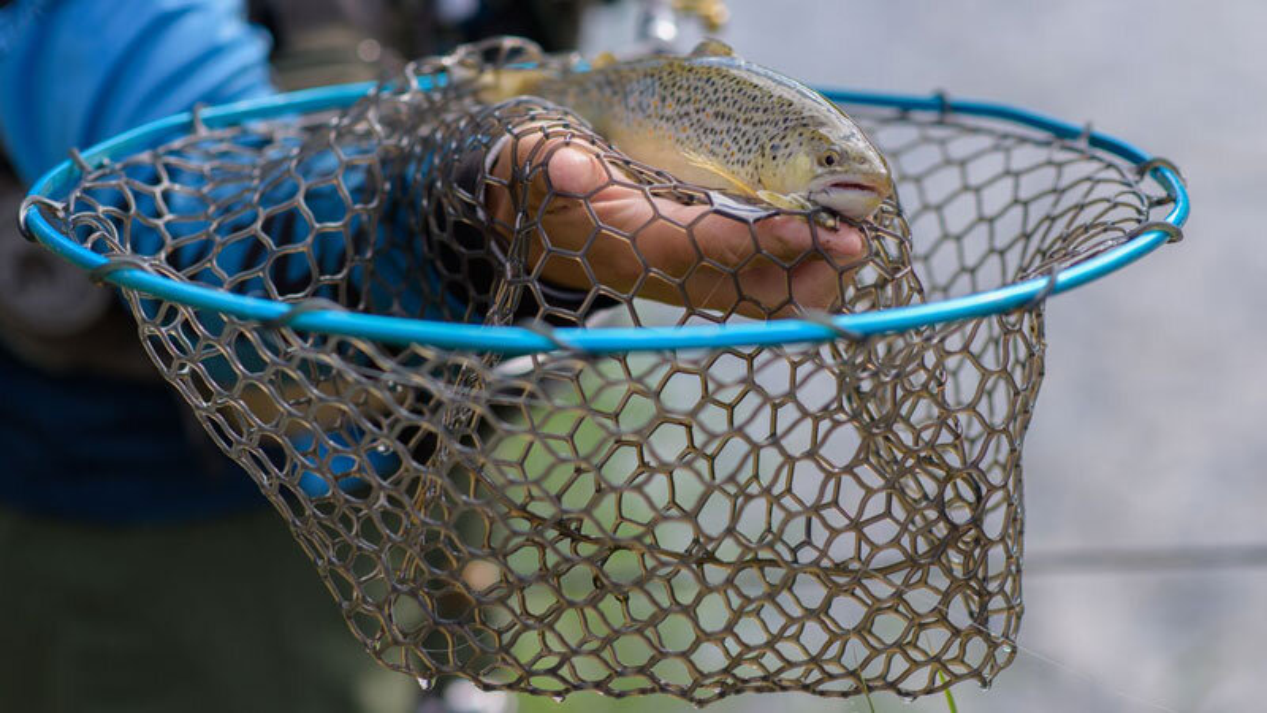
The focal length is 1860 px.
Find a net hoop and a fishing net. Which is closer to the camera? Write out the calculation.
Net hoop: pixel (589, 336), depth ≈ 64.3 cm
Fishing net: pixel (612, 444), depth ≈ 76.9 cm
Depths: 64.3 < 76.9
Answer: net hoop
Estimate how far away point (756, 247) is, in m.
0.727
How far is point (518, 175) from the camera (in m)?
0.773
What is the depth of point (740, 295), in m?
0.742
